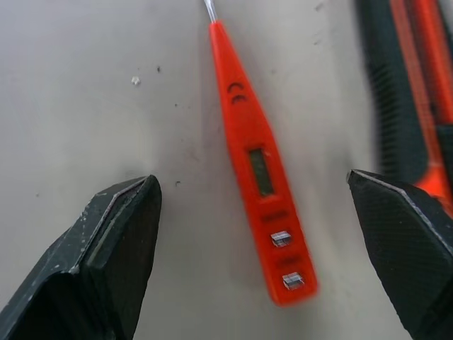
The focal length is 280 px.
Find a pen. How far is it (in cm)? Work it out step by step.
Position in the image: (257, 170)
Opposite edges: (231, 157), (275, 143)
Apparent size = √((275 − 231)² + (157 − 143)²) = 46 px
True size ≈ 1.6 cm
Distance from the camera = focal length × true size ÷ apparent size = 280 × 1.6 ÷ 46 = 9.7 cm
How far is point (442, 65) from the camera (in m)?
0.103
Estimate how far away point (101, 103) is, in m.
0.098
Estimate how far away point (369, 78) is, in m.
0.112
